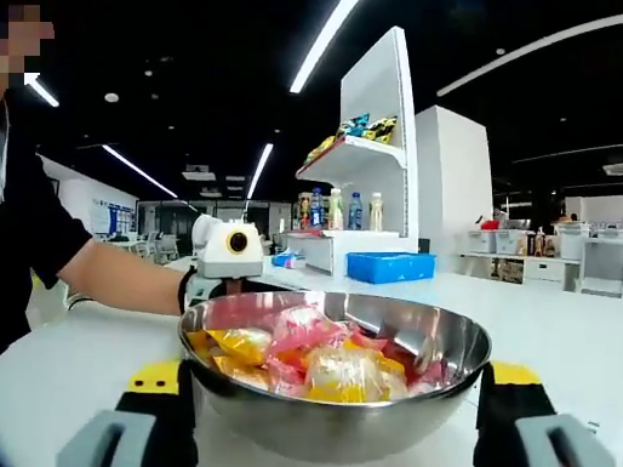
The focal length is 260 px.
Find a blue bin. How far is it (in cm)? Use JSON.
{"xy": [372, 267], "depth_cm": 79.0}
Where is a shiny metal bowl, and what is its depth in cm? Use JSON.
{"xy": [299, 430], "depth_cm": 6.6}
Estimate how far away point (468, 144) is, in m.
2.792
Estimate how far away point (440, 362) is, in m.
0.159
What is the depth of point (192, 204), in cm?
571.6
